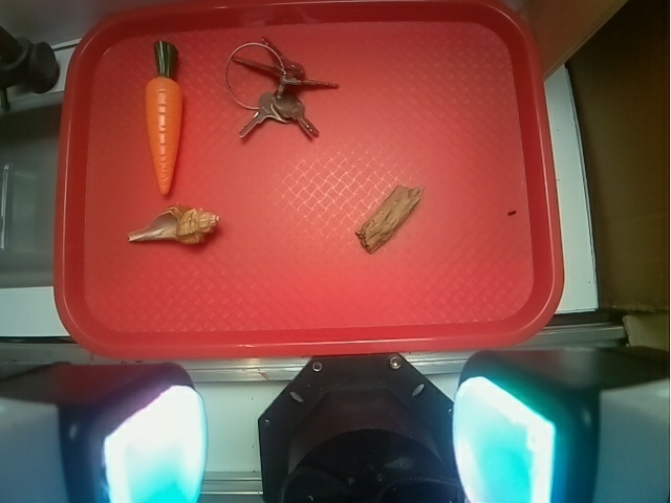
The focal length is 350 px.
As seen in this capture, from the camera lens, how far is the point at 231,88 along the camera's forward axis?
0.966ft

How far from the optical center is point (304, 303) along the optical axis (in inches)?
11.08

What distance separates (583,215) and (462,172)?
0.112 meters

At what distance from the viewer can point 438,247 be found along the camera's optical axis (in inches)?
11.08

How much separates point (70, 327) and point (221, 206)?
16.0 cm

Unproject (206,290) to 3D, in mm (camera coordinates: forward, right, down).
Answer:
(284, -93, 28)

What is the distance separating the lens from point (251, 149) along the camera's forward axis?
0.954 feet

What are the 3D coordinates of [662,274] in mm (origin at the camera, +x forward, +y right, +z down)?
(226, 250, 13)

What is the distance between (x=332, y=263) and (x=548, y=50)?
10.14 inches

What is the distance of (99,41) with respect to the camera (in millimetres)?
293

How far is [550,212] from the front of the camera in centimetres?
26.8

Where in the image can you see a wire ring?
[276,89]

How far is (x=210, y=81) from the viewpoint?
29.5 cm

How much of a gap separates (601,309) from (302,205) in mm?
268

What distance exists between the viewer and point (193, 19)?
0.292m
